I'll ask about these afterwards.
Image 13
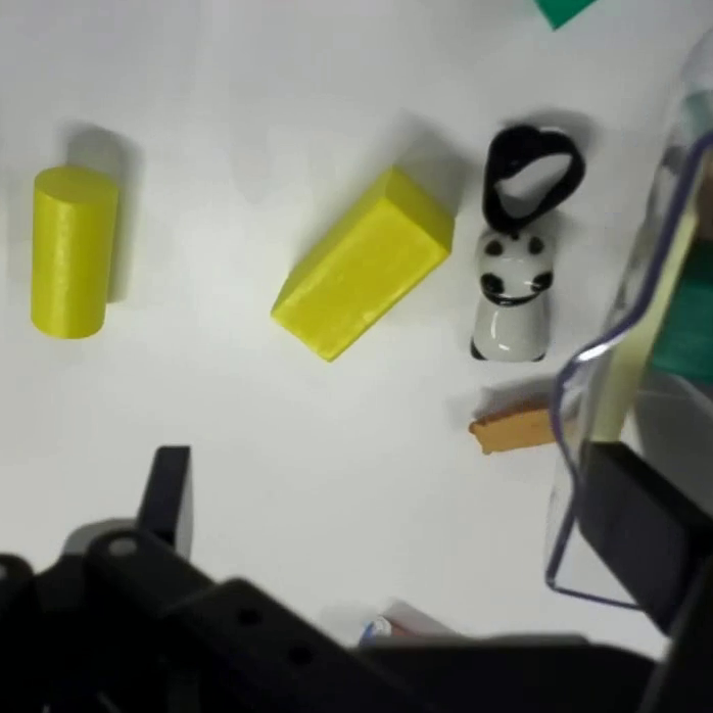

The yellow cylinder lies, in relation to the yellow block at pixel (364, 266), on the left side of it in the image.
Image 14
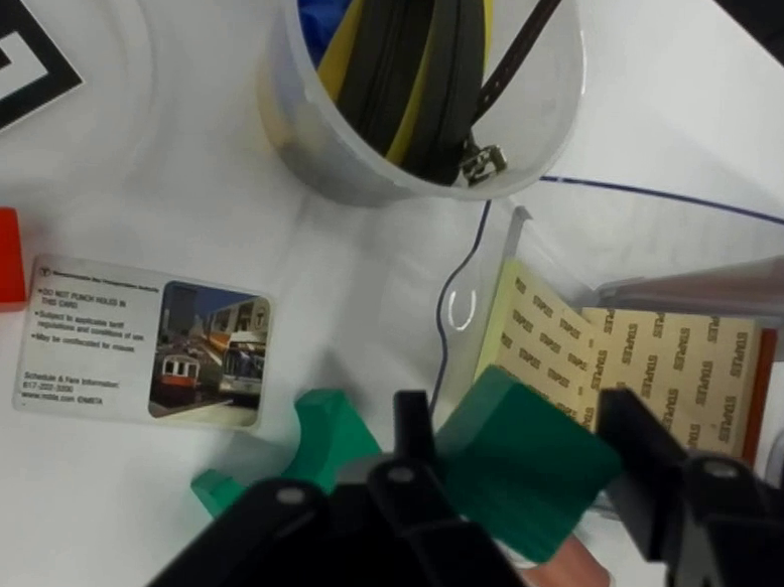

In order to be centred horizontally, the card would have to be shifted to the right.
